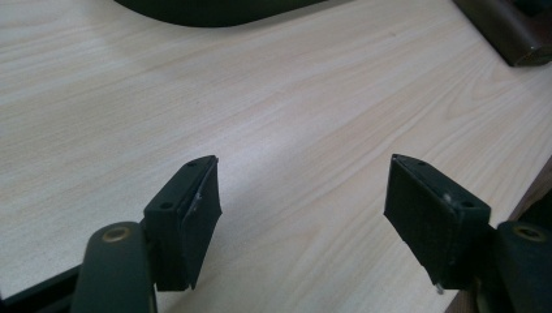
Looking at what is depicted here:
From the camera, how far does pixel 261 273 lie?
0.415 ft

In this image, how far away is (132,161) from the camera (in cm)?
13.2

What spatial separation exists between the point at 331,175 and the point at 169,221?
10.7cm

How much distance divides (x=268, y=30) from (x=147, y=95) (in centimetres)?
9.4

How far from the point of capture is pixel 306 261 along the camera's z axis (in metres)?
0.134

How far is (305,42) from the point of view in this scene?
0.199 m

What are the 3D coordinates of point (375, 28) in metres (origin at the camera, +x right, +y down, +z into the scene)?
(0.081, -0.105, 0.229)

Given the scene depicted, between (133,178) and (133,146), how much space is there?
0.016m

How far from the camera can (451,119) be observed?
0.207 m

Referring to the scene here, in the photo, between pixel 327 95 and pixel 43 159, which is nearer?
pixel 43 159

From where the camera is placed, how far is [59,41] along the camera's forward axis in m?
0.147

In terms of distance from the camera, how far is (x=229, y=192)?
138 millimetres

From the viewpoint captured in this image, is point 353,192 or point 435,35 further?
point 435,35

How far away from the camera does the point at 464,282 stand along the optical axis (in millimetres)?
70

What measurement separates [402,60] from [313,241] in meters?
0.164

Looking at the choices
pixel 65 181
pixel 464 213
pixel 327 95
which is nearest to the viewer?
pixel 464 213

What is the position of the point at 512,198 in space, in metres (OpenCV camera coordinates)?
(0.159, 0.028, 0.189)
